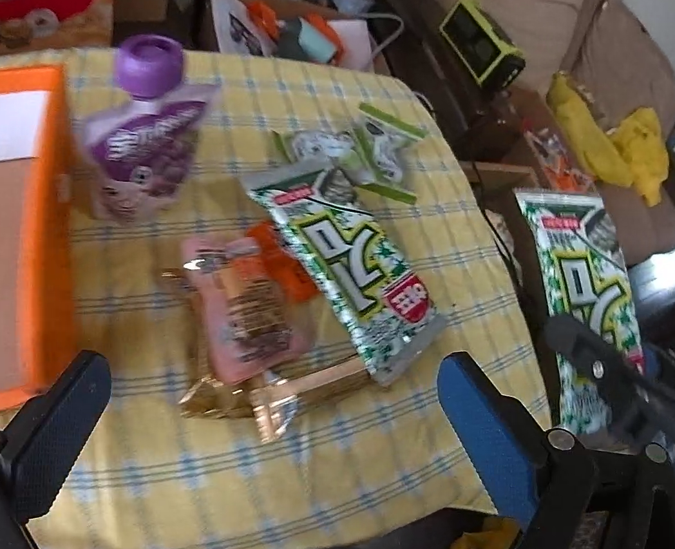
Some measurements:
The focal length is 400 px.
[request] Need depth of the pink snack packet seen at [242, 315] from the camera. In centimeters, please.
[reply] 20.3 centimeters
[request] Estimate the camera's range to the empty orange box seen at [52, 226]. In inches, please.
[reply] 5.5 inches
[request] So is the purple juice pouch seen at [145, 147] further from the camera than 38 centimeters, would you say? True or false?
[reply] false
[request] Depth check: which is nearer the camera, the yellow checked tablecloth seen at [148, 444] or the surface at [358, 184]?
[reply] the yellow checked tablecloth seen at [148, 444]
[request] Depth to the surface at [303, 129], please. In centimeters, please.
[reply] 31.4 centimeters
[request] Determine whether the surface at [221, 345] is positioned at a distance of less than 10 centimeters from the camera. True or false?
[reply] false
